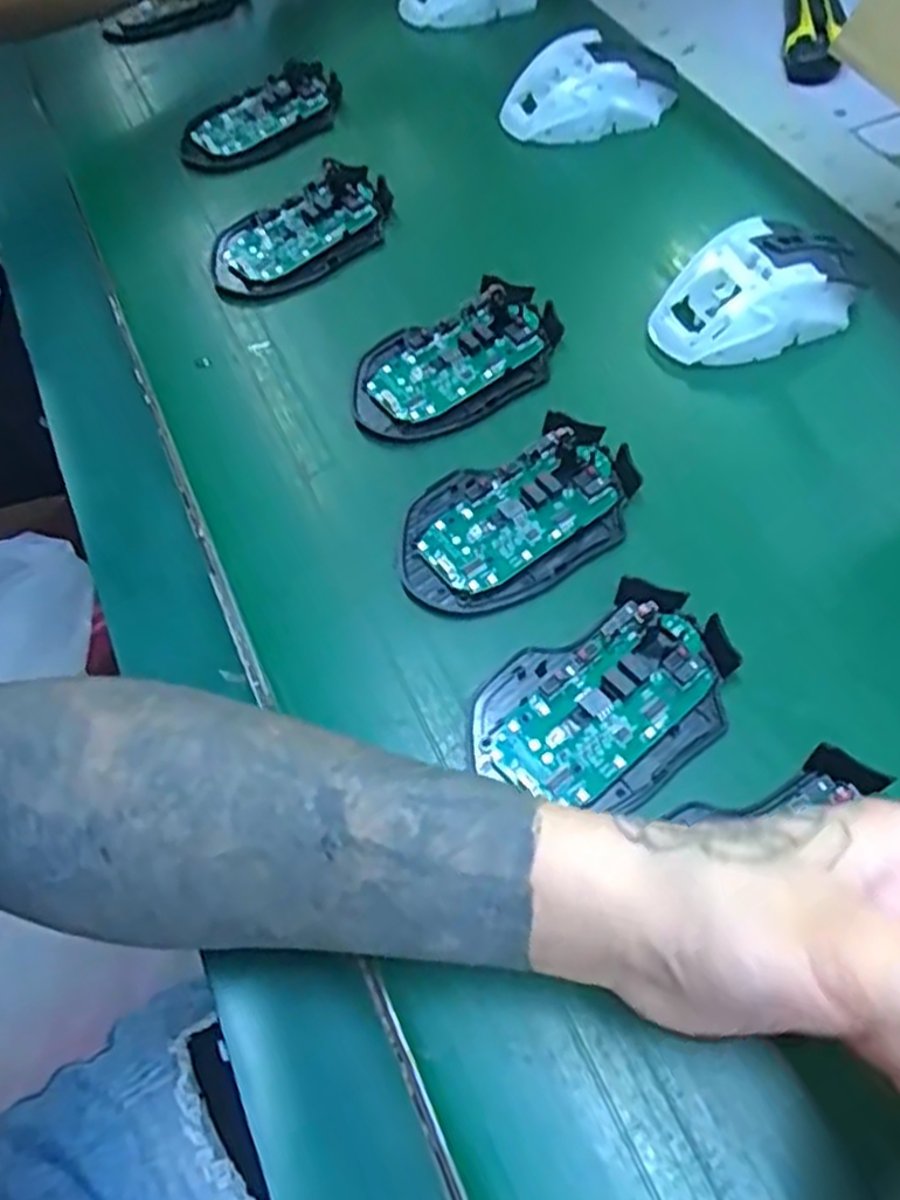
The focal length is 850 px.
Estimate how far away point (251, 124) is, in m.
0.555
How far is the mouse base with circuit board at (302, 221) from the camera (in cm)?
50.1
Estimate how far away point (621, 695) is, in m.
0.327
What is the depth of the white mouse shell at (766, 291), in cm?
43.4
